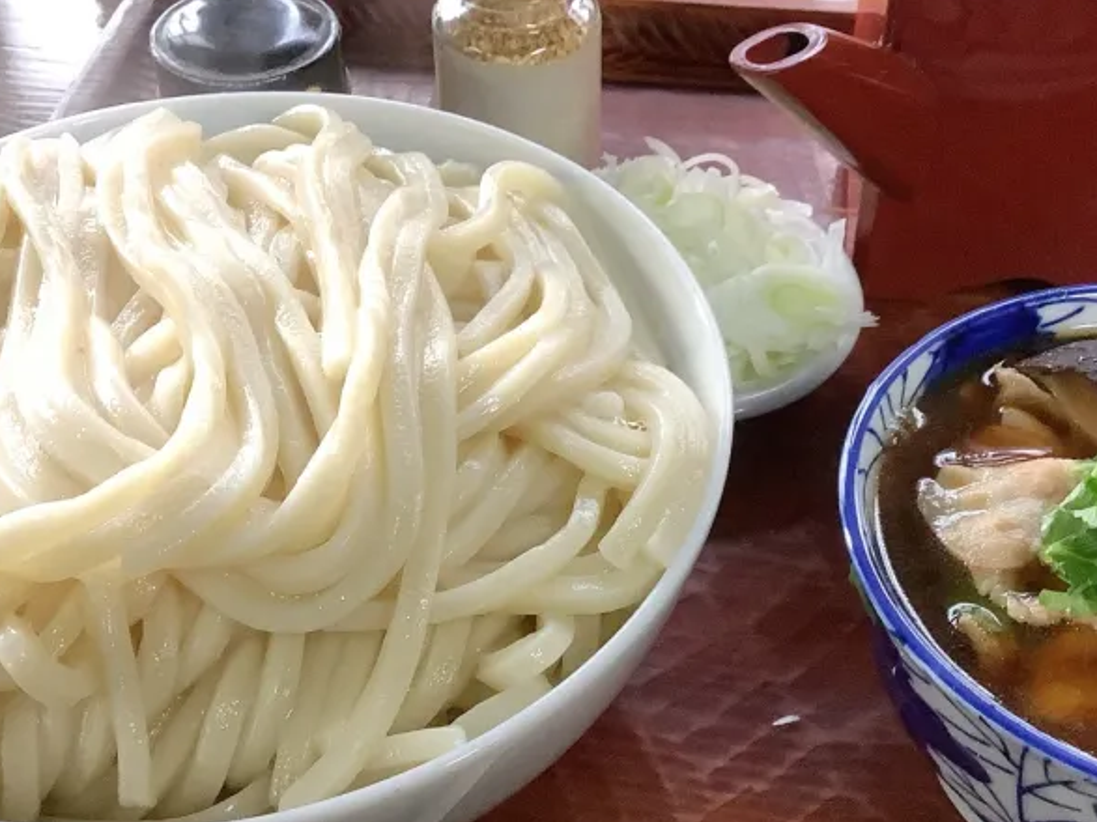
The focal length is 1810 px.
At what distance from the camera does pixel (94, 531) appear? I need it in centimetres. 31.7 centimetres
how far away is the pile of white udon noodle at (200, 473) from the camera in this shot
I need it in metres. 0.324 metres
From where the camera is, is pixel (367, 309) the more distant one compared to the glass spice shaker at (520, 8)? nope
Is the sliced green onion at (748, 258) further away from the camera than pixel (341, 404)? yep
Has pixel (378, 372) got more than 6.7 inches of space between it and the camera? yep
